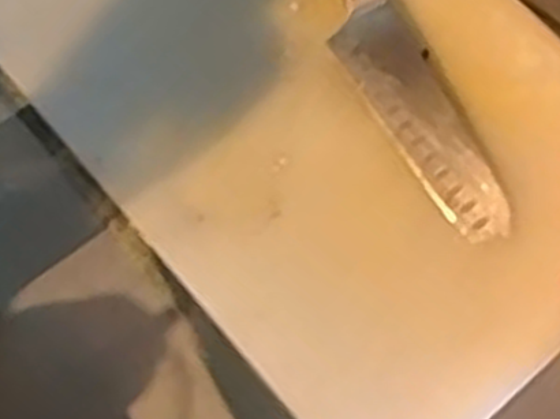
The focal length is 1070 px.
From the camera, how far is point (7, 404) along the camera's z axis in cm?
62.9

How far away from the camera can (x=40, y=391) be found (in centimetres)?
63.2

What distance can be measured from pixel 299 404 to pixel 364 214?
111 mm

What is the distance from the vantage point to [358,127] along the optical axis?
24.56 inches

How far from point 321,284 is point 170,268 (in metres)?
0.086

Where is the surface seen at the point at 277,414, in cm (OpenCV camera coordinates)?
(-0.1, 10.9, 58.3)

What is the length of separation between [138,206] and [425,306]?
173mm

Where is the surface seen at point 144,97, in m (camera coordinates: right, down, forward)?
(-0.081, -0.067, 0.642)

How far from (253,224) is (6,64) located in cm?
17.9

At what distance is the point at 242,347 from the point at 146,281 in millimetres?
69

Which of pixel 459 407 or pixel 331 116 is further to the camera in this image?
pixel 331 116

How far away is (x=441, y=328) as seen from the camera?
58.3cm

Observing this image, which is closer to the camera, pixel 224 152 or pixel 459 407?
pixel 459 407

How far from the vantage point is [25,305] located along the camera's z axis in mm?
625

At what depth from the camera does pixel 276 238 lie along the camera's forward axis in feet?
1.990

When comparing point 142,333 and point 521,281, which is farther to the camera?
point 142,333

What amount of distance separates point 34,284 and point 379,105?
0.221 m

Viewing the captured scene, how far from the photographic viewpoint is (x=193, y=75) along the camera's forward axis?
647 mm

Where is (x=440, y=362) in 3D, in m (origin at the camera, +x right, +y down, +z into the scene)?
(0.087, 0.082, 0.577)

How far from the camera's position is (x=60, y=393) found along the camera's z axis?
2.073ft

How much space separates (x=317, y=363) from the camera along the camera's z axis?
1.917 feet
